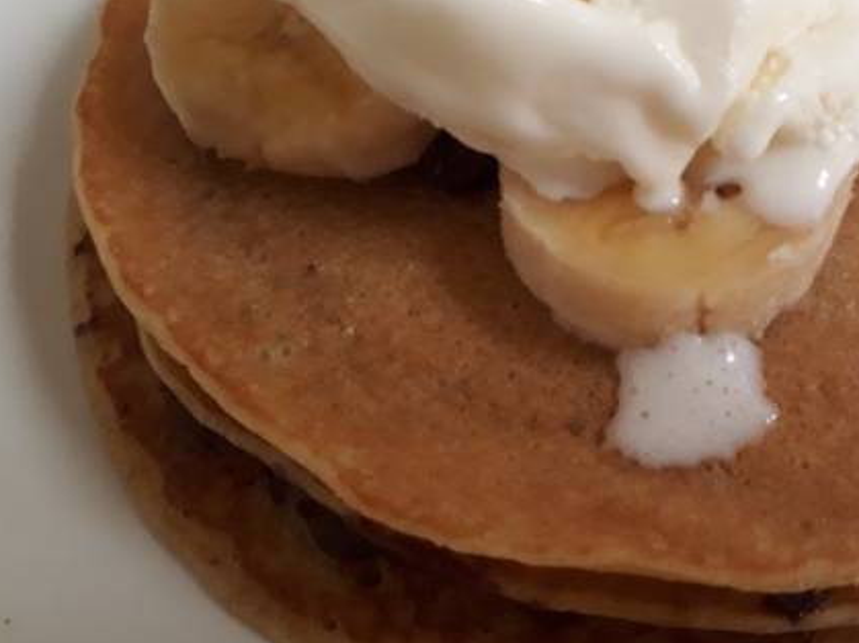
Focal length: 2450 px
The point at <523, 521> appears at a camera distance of 213 millimetres.
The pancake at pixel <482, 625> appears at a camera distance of 234 millimetres.
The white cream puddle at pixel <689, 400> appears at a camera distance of 221 millimetres.
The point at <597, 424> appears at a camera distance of 221 millimetres.
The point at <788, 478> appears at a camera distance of 218 millimetres.
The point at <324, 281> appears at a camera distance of 229 millimetres.
